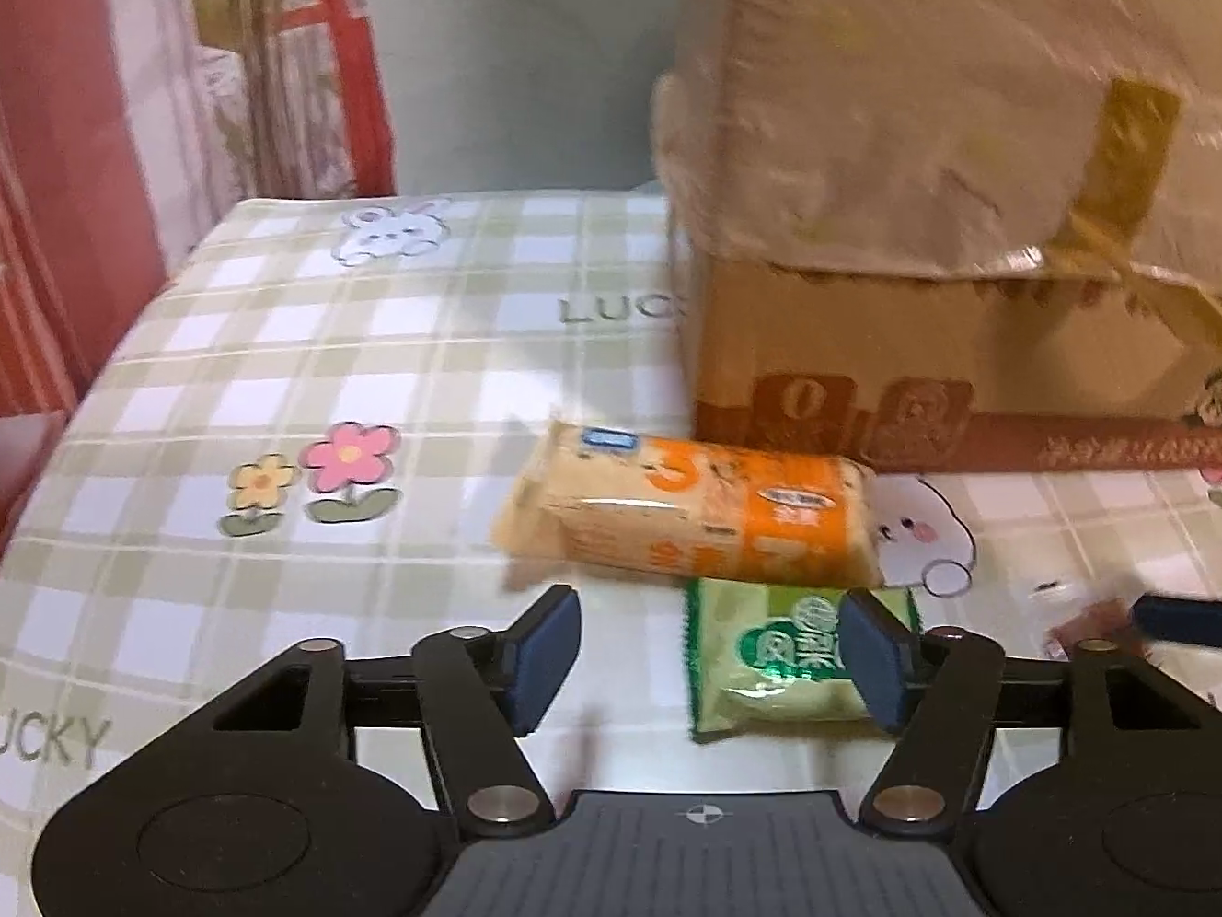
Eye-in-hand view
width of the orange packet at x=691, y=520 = 4 centimetres
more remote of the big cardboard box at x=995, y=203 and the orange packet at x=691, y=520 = the orange packet
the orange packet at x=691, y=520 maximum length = 11 centimetres
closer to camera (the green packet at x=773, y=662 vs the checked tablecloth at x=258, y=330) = the green packet
